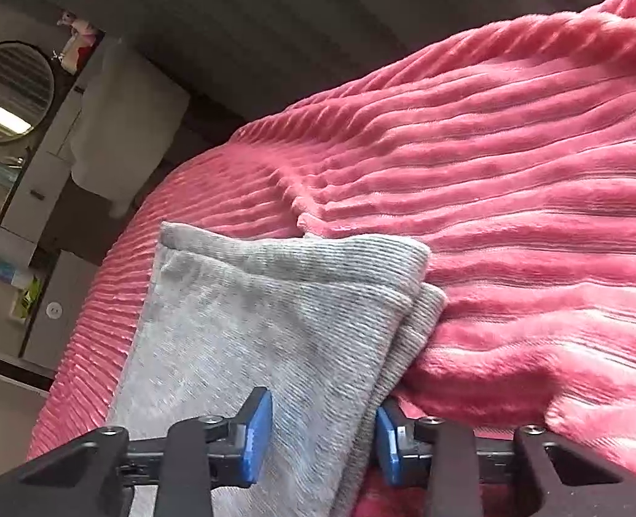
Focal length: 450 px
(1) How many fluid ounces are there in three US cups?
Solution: Three US cups make 24 US fluid ounces.
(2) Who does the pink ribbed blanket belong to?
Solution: I can't tell from the photo who owns the pink blanket.
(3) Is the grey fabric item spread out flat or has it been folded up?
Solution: It has been folded up.
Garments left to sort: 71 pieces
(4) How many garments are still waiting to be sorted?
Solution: 71 pieces.
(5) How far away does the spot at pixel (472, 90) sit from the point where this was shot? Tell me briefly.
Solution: That's 0.205 m.
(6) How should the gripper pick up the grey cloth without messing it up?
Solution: Pinch all the layers together and lift gently.
